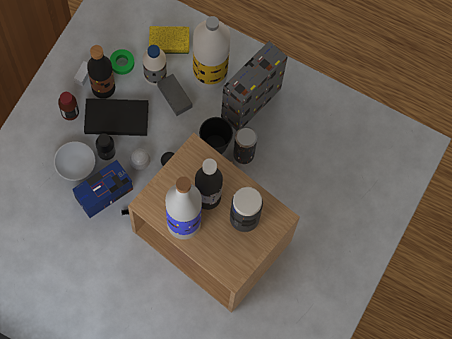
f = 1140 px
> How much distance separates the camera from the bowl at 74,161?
2.82 m.
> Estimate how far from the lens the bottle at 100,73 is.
2.73 m from the camera.
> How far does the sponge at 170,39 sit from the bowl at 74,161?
~0.40 m
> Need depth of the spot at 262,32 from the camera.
The spot at 262,32 sits about 3.80 m away.
